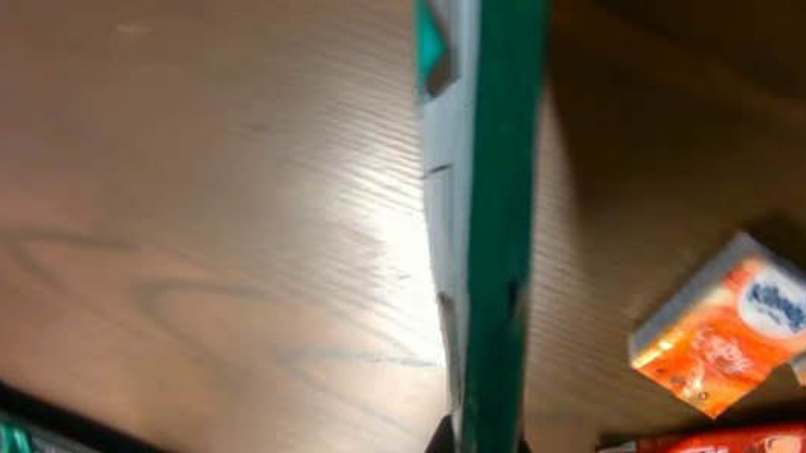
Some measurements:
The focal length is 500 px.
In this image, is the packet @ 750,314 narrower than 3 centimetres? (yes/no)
no
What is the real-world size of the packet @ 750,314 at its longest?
7.3 centimetres
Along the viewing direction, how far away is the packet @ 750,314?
19.7 centimetres
